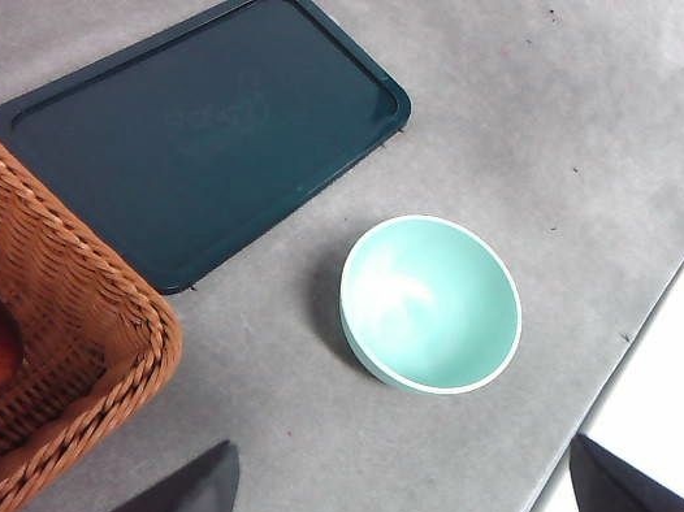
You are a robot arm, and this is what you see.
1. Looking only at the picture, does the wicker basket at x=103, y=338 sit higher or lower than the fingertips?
higher
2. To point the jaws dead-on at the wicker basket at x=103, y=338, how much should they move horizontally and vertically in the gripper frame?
left 0.165 m, then down 0.055 m
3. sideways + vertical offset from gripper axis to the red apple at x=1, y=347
left 0.192 m, then down 0.043 m
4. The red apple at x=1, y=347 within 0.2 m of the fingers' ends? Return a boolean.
false
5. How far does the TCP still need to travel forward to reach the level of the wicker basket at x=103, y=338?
approximately 0.191 m
